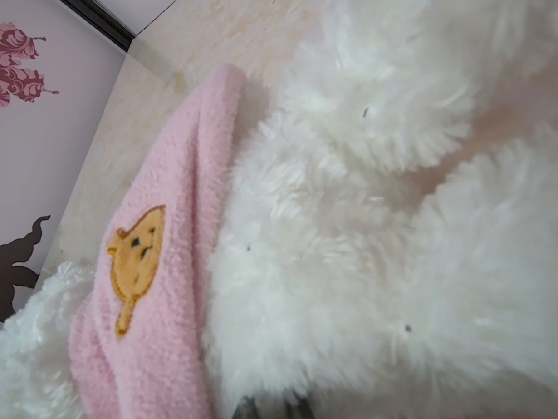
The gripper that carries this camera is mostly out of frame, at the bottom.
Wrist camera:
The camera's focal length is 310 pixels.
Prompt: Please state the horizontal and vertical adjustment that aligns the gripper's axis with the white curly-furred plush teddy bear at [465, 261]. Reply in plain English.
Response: Needs 0.048 m right and 0.049 m up to point at the white curly-furred plush teddy bear at [465, 261].

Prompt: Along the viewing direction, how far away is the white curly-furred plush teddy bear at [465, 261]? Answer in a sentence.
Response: That's 0.074 m.

